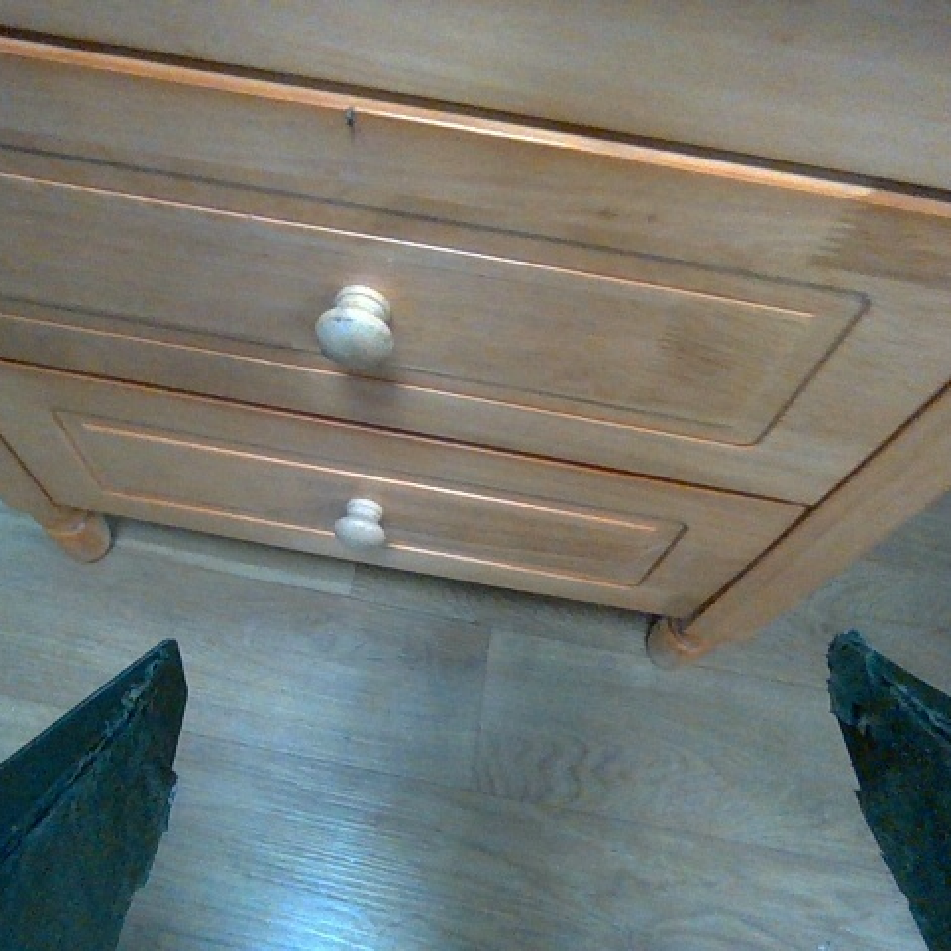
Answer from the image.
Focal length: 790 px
Can I get the width of the knob near (x=353, y=331)? Roughly is fine.
Approximately 2 cm
Okay, the knob near (x=353, y=331) versus the drawer near (x=220, y=466): which one's closer to the camera?
The knob
Say how far the knob near (x=353, y=331) is from the drawer near (x=220, y=466). Roughly is fine.
Approximately 16 cm
